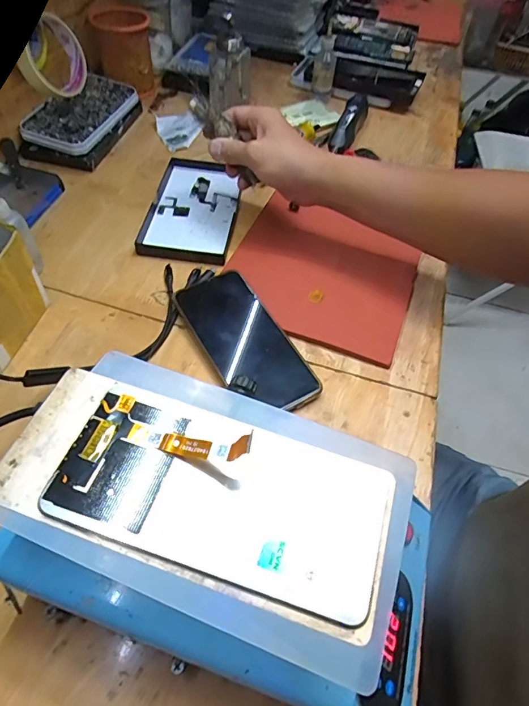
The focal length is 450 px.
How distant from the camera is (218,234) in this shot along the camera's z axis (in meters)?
0.519

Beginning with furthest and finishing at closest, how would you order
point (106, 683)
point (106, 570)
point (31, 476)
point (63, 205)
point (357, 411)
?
point (63, 205) > point (357, 411) > point (106, 683) > point (31, 476) > point (106, 570)

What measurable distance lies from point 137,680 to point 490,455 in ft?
3.920

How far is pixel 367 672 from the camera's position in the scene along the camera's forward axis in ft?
0.595

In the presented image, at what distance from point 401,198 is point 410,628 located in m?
0.347

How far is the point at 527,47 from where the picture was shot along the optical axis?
1.063 m

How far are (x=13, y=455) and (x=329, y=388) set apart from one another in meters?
0.270

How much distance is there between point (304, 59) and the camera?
771mm

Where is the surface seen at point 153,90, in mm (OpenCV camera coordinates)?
(-174, -411, 700)

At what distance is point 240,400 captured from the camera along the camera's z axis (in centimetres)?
24.9

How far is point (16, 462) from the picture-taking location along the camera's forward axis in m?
0.222

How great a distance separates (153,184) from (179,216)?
66 mm

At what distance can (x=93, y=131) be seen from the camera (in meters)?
0.598

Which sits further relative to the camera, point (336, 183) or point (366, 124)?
point (366, 124)

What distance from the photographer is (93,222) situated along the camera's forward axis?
1.728 feet

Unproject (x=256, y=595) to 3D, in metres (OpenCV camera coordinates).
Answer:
(-0.003, 0.105, 0.194)

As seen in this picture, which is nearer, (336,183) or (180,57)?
(336,183)

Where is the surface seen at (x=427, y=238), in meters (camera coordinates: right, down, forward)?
(0.157, -0.110, 0.430)

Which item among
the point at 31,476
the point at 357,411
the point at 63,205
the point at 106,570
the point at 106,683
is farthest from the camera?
the point at 63,205

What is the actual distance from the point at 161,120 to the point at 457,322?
1069 mm

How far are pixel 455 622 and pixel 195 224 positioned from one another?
48.4cm

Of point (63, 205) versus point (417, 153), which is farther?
point (417, 153)

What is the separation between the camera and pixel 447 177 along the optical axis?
0.410 metres
